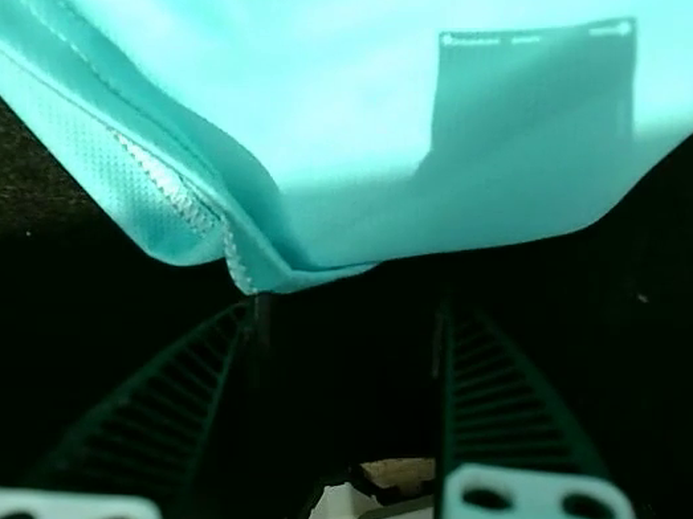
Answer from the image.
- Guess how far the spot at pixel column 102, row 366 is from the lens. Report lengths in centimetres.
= 17.9
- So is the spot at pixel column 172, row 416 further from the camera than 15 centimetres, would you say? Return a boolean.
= False
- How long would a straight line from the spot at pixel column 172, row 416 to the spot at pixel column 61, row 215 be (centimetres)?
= 7.9
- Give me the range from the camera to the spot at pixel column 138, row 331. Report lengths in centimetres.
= 17.1
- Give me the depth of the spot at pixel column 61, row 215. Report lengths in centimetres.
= 15.0
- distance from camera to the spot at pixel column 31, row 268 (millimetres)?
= 158
